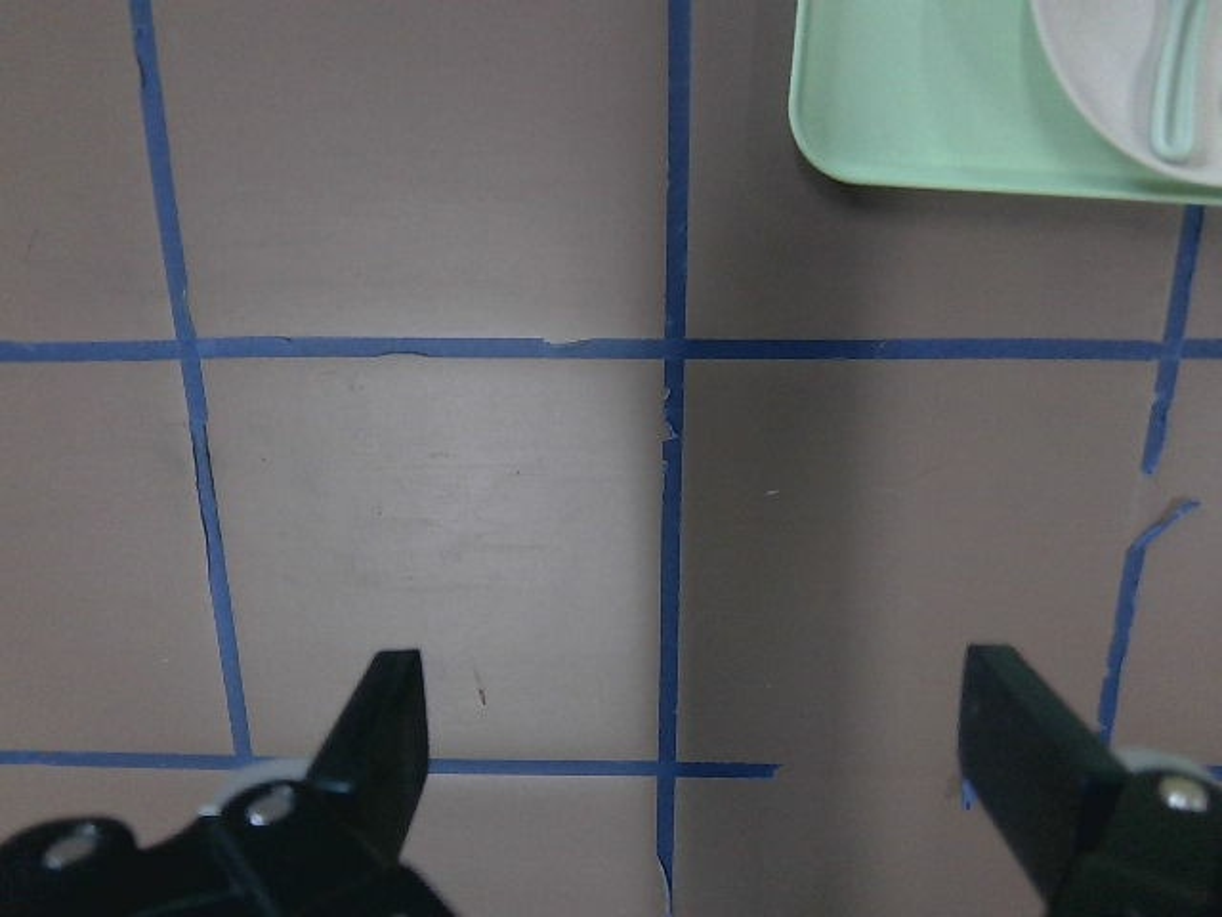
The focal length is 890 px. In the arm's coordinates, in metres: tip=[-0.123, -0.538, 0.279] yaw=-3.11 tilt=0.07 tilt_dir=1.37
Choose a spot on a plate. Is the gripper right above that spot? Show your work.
Plate: pixel (1100, 42)
Going straight down, the gripper lands at: (671, 377)
Offset right in the image ≈ 0.189 m
Offset up in the image ≈ 0.146 m
Image right, in the arm's axes = (cos(yaw), sin(yaw)) = (cos(-3.11), sin(-3.11)) = (-1.000, -0.032)
Image up, in the arm's axes = (-sin(yaw), cos(yaw)) = (0.032, -1.000)
Move = offset right × image right + offset up × image up = 0.189 × (-1.000, -0.032) + 0.146 × (0.032, -1.000) = (-0.184, -0.152) m
New position = tip + move = (-0.123, -0.538) + (-0.184, -0.152) = (-0.307, -0.690) m
Length of the move = √((-0.184)² + (-0.152)²) = 0.239 m
Lined up (within 0.02 m)? 0.239 ≥ 0.02, so no
